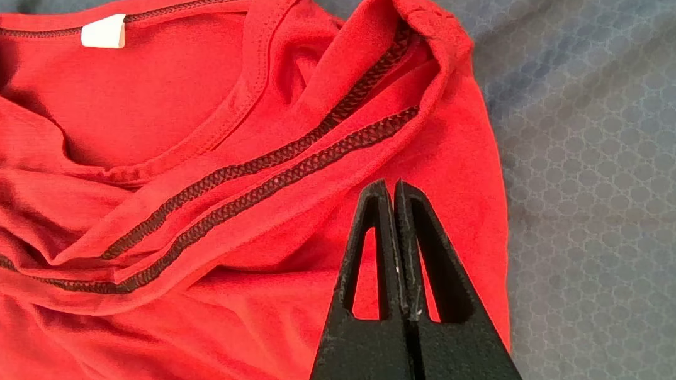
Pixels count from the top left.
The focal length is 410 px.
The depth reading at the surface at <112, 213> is 204 millimeters.
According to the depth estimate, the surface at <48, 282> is 224 millimeters from the camera.
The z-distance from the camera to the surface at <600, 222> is 171 millimeters.
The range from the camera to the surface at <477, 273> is 172 millimeters.
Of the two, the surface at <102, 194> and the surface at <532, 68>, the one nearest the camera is the surface at <532, 68>.
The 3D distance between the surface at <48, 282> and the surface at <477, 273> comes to 222 millimeters.
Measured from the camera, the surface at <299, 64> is 195 millimeters away.
